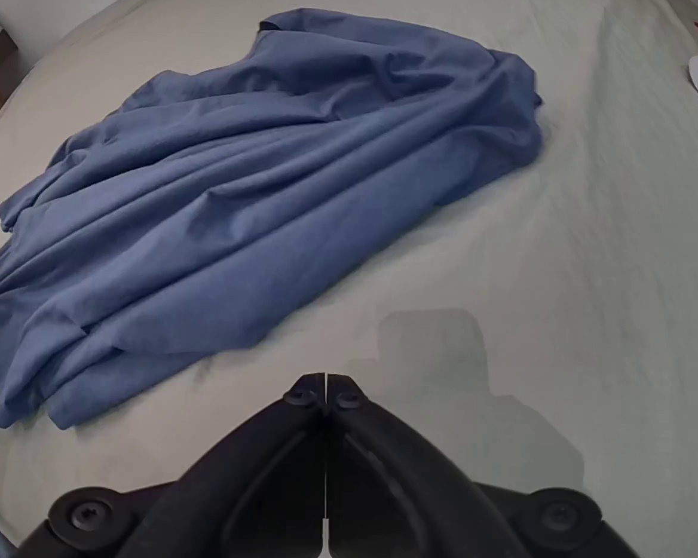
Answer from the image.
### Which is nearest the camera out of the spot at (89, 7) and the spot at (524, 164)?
The spot at (524, 164)

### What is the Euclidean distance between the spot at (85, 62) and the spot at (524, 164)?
34.7 inches

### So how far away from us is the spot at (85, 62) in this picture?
19.9 inches

